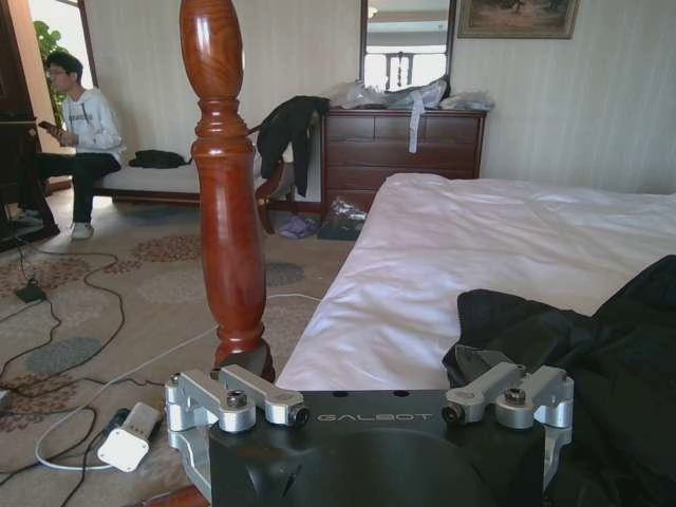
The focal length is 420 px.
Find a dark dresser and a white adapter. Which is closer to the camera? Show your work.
Dark dresser: pixel (364, 142), depth: about 302.9 cm
White adapter: pixel (125, 446), depth: about 103.9 cm
Depths: 103.9 < 302.9
Answer: white adapter
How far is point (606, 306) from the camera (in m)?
0.48
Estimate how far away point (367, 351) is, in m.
0.45
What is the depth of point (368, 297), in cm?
60.5
